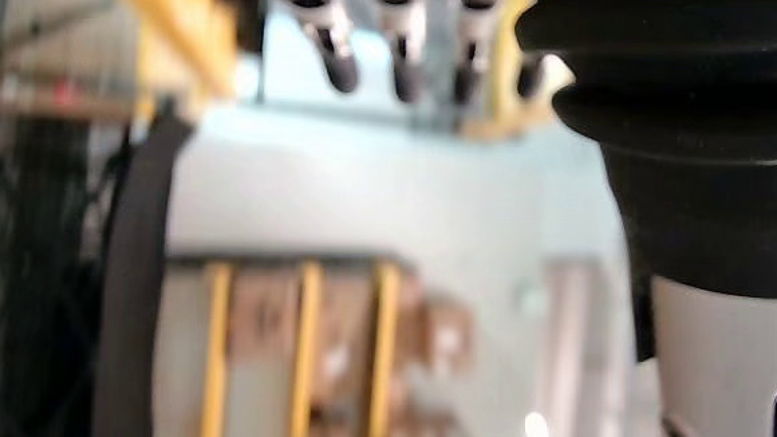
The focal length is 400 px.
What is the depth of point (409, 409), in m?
1.432
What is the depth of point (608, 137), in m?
0.061
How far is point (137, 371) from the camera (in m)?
0.963
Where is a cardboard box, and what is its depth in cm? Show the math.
Location: (265, 295)
Edge pixels: (264, 270), (264, 358)
Span in the image = 358 - 270 = 88 px
Real span ≈ 25.9 cm
Distance = focal length × real span / span in the image = 400 × 25.9 / 88 = 117.7 cm
